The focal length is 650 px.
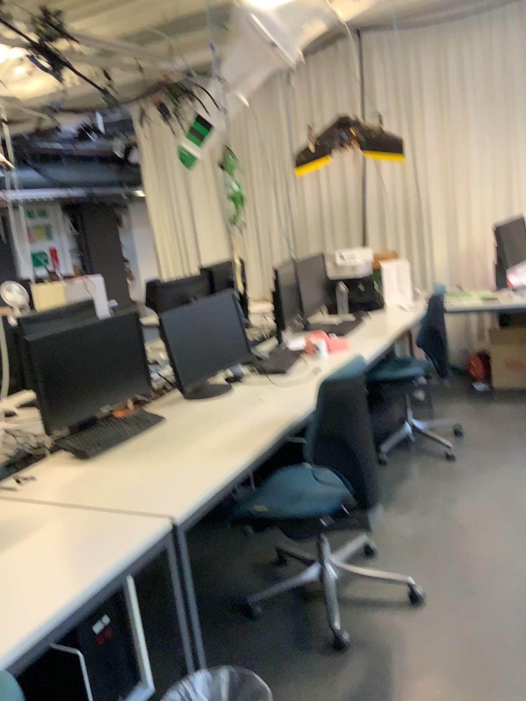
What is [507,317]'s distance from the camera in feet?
15.6

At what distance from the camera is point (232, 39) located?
3669mm

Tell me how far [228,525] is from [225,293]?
4.06ft

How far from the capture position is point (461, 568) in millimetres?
2702

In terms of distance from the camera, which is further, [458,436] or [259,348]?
[458,436]

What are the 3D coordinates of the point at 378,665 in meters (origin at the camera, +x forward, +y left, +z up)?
(2.19, -0.39, -1.06)

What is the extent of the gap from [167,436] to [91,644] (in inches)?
35.5

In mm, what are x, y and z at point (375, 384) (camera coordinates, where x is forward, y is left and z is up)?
(3304, -571, -174)

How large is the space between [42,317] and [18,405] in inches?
14.1

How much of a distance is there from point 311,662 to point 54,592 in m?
1.10

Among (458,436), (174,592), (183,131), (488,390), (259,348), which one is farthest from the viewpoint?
(488,390)

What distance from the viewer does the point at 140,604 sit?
2039mm

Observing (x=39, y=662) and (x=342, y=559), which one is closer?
(x=39, y=662)

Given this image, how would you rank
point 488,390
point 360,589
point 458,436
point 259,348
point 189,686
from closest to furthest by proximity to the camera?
1. point 189,686
2. point 360,589
3. point 259,348
4. point 458,436
5. point 488,390

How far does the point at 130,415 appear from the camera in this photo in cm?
288

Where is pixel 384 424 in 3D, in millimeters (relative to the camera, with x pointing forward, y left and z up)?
(3579, -669, -407)

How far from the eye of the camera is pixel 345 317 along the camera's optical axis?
4438mm

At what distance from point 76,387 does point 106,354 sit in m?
0.20

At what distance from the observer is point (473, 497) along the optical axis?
3306mm

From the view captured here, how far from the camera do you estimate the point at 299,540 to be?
2750 millimetres

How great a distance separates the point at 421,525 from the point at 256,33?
2781 mm

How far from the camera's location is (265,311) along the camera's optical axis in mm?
3849

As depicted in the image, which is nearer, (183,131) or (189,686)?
(189,686)
